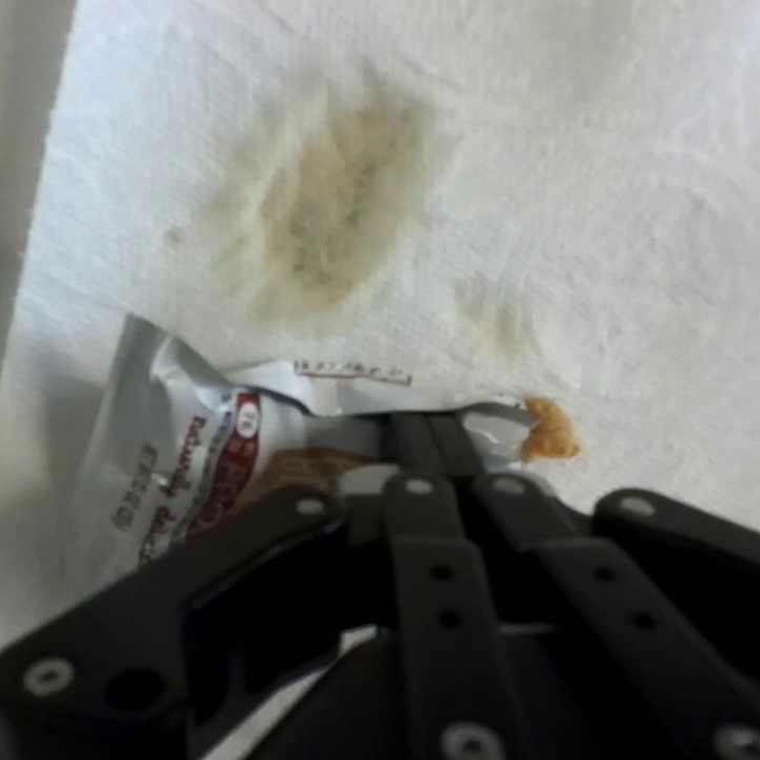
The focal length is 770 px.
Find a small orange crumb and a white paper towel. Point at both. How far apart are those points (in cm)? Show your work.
Small orange crumb: pixel (549, 431), depth: about 16.9 cm
White paper towel: pixel (648, 316), depth: about 16.7 cm
Gap across the image: about 3.2 cm
Depth gap = 16.9 - 16.7 = 0.2 cm
Total distance = sqrt(gap across the image^2 + depth gap^2) = sqrt(3.2^2 + 0.2^2) = 3.2 cm
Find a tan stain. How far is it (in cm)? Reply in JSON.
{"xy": [343, 202], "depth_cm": 15.5}
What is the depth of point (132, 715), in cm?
8.6
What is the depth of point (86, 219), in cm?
15.1
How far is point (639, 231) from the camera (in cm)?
16.1
